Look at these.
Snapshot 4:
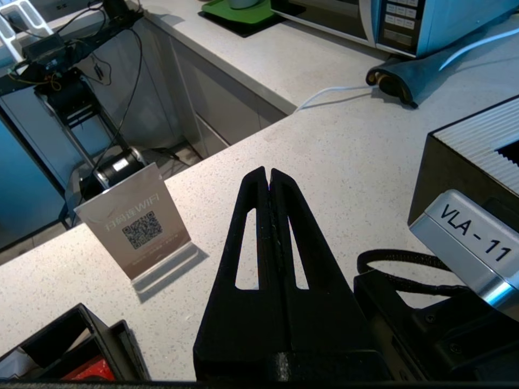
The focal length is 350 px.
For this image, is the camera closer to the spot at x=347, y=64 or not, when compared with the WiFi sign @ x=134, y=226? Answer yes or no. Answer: no
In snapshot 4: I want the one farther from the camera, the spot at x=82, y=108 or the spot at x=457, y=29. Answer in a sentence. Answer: Of the spot at x=82, y=108 and the spot at x=457, y=29, the more distant from the viewpoint is the spot at x=82, y=108.
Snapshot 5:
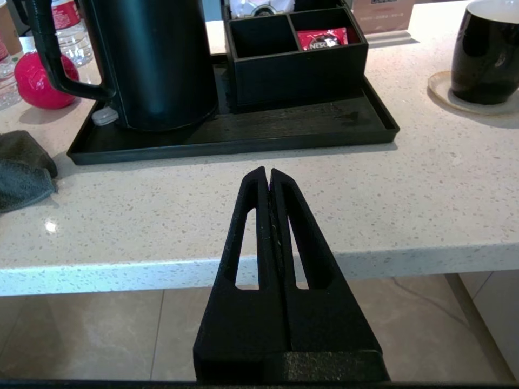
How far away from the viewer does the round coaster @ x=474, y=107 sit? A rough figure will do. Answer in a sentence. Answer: From the lens, the round coaster @ x=474, y=107 is about 430 millimetres away.
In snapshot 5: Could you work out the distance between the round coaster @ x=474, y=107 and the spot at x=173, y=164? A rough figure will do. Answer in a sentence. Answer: The segment joining the round coaster @ x=474, y=107 and the spot at x=173, y=164 has a length of 359 millimetres.
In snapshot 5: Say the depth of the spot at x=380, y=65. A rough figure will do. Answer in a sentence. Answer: Relative to the camera, the spot at x=380, y=65 sits at a depth of 523 millimetres.
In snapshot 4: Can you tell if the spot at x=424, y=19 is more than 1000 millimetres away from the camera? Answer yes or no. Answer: no
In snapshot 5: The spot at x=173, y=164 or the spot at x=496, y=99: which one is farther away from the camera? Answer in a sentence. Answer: Measured from the camera, the farther of the spot at x=173, y=164 and the spot at x=496, y=99 is the spot at x=496, y=99.
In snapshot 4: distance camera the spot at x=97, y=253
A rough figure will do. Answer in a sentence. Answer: Relative to the camera, the spot at x=97, y=253 sits at a depth of 517 millimetres.
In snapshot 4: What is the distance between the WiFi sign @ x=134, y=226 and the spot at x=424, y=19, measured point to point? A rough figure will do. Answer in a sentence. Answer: The spot at x=424, y=19 lies at a distance from the WiFi sign @ x=134, y=226 of about 585 millimetres.
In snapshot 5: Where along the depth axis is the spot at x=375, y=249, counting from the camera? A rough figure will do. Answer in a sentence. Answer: From where the picture was taken, the spot at x=375, y=249 is about 290 millimetres away.
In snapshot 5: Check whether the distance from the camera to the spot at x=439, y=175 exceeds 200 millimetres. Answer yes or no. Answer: yes
